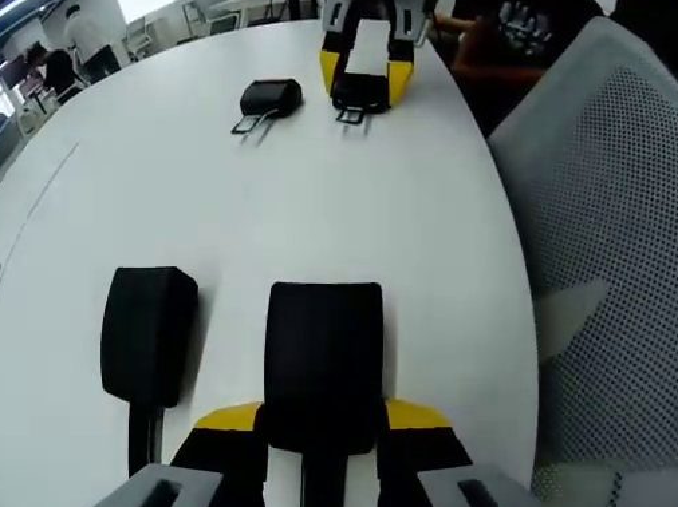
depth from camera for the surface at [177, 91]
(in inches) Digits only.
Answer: 11.8
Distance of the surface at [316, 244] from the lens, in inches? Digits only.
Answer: 6.6
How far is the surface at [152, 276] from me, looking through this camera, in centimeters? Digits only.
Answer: 12.3
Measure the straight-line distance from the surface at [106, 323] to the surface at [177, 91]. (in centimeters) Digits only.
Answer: 33.8
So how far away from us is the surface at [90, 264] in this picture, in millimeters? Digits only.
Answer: 163
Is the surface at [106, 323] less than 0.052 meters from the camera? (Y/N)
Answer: N
